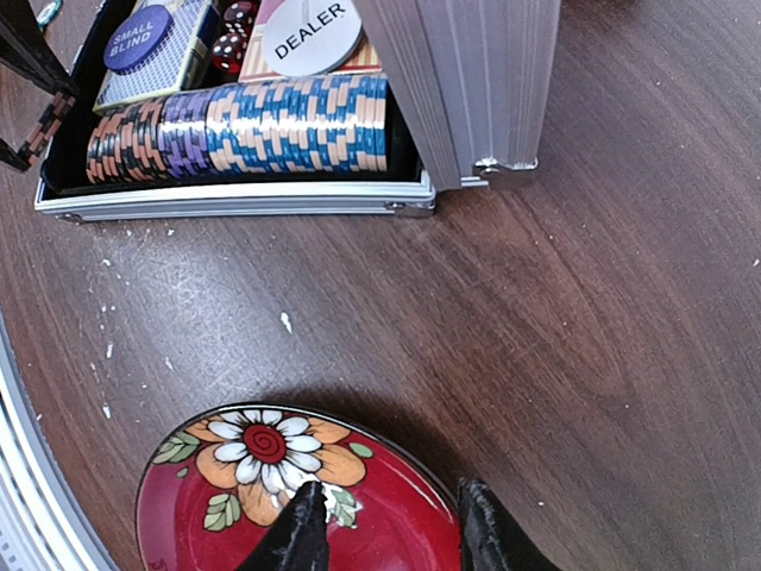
Ignoring sideways offset, the blue-and-cream card deck box seen at 157,52 is ahead of the fingertips along the approach axis by 13.6cm.
Ignoring sideways offset, the red floral bowl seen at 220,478 is ahead of the fingertips along the approach axis by 4.2cm.
The red floral bowl is positioned to the gripper's left.
The lateral move that lines the hand up with the blue-and-cream card deck box seen at 157,52 is 12.2cm left.
To face the blue-and-cream card deck box seen at 157,52 head-on, the arm should shift in its camera frame up.
